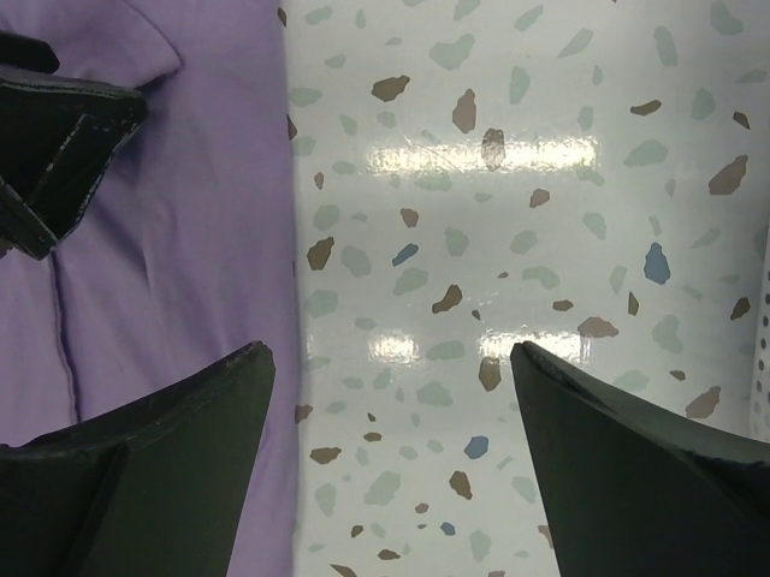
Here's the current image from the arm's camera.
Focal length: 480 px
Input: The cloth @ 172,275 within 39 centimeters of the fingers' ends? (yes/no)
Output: Yes.
